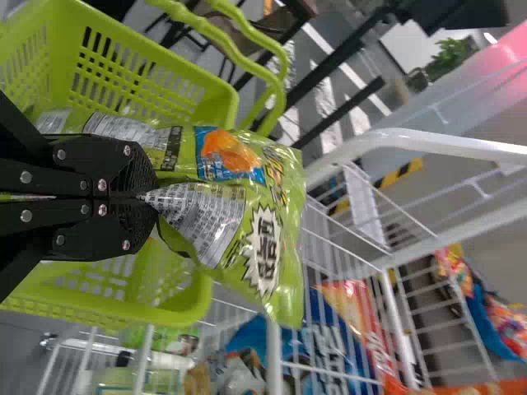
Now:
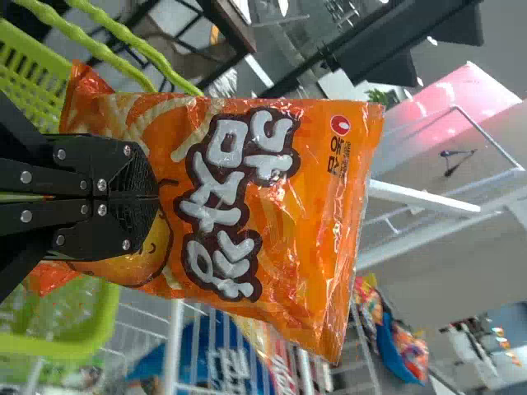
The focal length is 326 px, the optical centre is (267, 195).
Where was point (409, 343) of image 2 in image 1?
[507, 317]
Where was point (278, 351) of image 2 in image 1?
[373, 328]
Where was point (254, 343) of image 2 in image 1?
[348, 320]
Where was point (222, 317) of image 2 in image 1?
[316, 295]
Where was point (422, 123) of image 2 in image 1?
[515, 69]
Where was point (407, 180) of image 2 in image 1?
[496, 138]
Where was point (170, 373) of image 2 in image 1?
[274, 352]
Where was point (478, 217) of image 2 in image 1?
out of view
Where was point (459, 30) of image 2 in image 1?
out of view
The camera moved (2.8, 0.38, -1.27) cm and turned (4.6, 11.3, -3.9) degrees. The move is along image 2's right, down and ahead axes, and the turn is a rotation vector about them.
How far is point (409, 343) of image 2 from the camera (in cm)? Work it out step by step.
Match in image 1: (507, 317)
Lens distortion: small
Without the rotation = (507, 317) rotated by (-4.6, -11.3, 3.9) degrees = (417, 345)
Parallax in x = 417 - 409 = 8 px, too small to triangulate
Depth ≈ 133.7 cm
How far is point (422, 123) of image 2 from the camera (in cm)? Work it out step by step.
Match in image 1: (515, 69)
Lens distortion: small
Without the rotation = (515, 69) rotated by (-4.6, -11.3, 3.9) degrees = (427, 123)
Parallax in x = 427 - 422 = 5 px, too small to triangulate
Depth ≈ 185.6 cm
